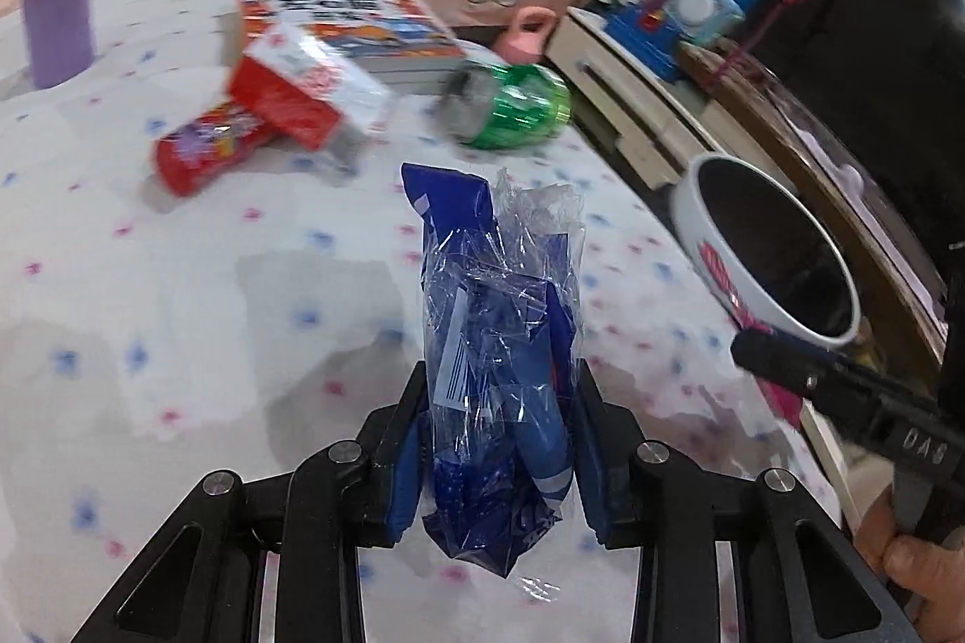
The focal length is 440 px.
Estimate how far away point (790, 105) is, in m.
0.93
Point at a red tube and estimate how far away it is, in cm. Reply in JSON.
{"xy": [214, 144], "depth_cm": 17.9}
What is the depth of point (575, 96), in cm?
140.1
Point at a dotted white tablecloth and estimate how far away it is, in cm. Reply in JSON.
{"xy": [165, 292], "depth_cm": 14.8}
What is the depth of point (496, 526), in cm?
8.5
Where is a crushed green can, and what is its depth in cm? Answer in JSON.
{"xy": [511, 108], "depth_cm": 26.8}
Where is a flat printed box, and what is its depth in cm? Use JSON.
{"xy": [348, 17], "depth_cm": 29.1}
